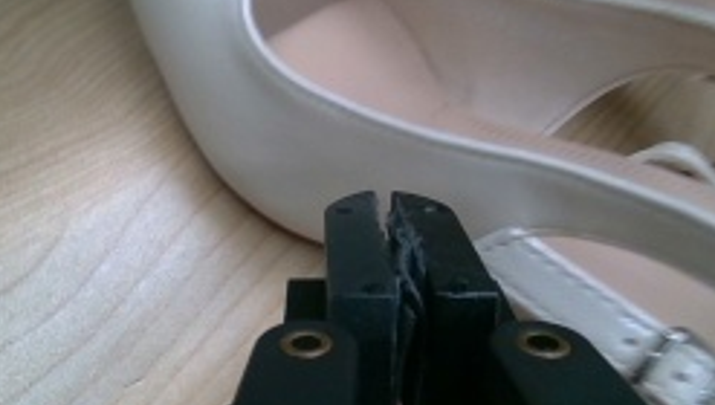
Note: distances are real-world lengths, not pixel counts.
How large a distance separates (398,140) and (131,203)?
0.07 meters

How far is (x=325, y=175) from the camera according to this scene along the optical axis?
0.13 m

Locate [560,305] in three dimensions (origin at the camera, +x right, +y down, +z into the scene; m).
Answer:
(0.029, 0.015, 0.093)

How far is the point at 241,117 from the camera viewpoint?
135 millimetres

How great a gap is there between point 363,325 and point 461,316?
0.039 ft

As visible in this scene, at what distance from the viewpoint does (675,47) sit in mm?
137

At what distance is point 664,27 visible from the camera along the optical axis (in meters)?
0.14

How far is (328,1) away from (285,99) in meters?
0.08

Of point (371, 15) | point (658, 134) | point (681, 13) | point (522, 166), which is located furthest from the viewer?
point (658, 134)

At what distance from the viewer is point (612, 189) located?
9.7 cm

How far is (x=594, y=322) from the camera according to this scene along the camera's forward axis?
9.2 centimetres

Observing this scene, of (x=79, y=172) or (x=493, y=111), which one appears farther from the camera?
(x=493, y=111)

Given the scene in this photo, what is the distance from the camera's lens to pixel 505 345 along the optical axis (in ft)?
0.23

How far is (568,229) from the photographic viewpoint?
0.338 feet

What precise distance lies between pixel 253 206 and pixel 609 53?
90 mm

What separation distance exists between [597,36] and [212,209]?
0.320 feet

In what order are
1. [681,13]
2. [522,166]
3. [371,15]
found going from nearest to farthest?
1. [522,166]
2. [681,13]
3. [371,15]

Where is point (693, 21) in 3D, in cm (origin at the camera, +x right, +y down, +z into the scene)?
(6.7, -3.6, 13.2)

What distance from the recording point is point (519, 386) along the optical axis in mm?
64

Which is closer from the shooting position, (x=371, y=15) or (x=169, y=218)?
(x=169, y=218)

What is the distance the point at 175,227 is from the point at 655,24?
0.374 feet

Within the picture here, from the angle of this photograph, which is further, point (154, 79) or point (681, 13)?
point (154, 79)

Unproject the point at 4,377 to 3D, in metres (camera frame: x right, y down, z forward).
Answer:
(-0.069, 0.034, 0.117)
